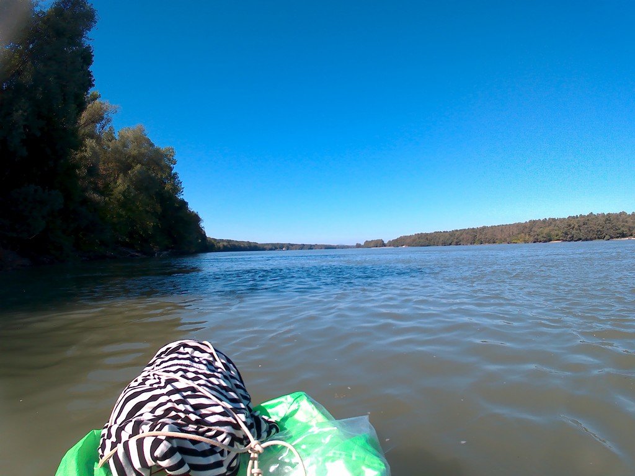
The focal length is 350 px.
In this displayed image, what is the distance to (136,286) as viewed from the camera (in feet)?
40.1

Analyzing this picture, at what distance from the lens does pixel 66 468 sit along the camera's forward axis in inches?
65.1

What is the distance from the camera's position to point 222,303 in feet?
28.0

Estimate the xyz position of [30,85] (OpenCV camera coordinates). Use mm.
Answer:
(-13887, -7355, 16875)

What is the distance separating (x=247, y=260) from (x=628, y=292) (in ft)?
106

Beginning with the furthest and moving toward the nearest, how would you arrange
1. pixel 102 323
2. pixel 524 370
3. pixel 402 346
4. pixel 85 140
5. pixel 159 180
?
1. pixel 159 180
2. pixel 85 140
3. pixel 102 323
4. pixel 402 346
5. pixel 524 370

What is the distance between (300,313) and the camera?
280 inches

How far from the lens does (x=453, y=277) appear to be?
1272 centimetres

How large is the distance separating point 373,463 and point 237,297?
8.28m

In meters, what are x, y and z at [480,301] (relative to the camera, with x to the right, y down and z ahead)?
(3.59, 1.40, 7.67)

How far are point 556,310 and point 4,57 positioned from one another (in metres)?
23.8

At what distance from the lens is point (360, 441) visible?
5.99ft

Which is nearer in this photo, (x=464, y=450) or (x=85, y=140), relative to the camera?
(x=464, y=450)

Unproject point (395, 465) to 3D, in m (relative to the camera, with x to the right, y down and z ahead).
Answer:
(0.51, 1.49, 2.28)

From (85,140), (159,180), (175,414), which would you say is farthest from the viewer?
(159,180)

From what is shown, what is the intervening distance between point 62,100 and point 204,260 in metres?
19.1

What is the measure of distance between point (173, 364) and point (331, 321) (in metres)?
4.52

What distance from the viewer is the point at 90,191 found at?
28.0 meters

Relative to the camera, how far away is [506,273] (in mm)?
13516

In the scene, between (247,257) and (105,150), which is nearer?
(105,150)

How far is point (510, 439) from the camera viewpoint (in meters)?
2.53

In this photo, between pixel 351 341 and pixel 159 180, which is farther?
pixel 159 180

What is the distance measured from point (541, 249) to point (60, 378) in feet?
145
